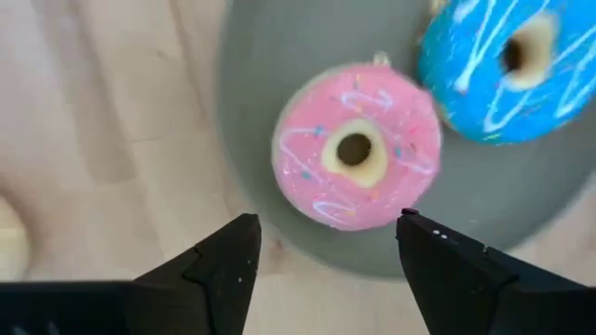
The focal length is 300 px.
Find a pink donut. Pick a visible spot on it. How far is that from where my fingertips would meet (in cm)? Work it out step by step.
Where the fingertips would meet: at (329, 220), depth ≈ 10.9 cm
Pink donut: at (356, 147), depth ≈ 13.8 cm
Forward = object depth - fingertip depth = 13.8 - 10.9 = 2.9 cm
Right of the fingertips ≈ 1.5 cm
Down from the fingertips ≈ -2.8 cm
Distance = √(forward² + right² + down²) = √(2.9² + 1.5² + (-2.8)²) = 4.3 cm
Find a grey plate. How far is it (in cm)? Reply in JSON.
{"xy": [280, 56], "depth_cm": 15.0}
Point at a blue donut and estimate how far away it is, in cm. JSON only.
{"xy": [507, 65], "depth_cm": 12.9}
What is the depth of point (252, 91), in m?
0.156
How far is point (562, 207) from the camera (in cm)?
15.6
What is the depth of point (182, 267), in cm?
6.4
